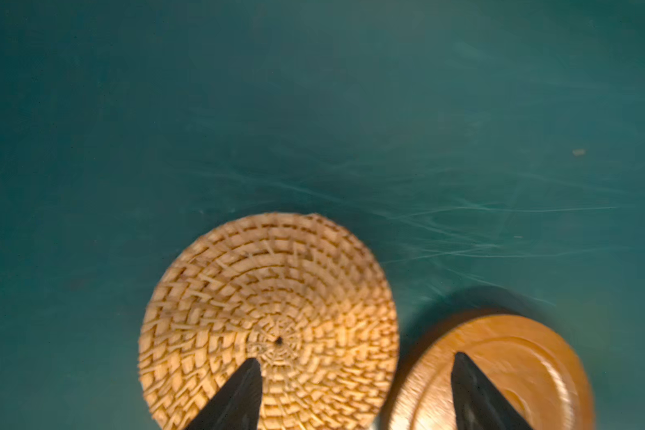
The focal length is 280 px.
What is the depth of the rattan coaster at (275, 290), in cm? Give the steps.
True size ≈ 10.5 cm
Opposite edges: (143, 321), (396, 321)
Size in pixels = 396 − 143 = 253 px
Distance = focal length × true size / size in pixels = 280 × 10.5 / 253 = 11.6 cm
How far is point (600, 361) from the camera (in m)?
0.156
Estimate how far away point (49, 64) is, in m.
0.106
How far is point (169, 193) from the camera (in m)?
0.115
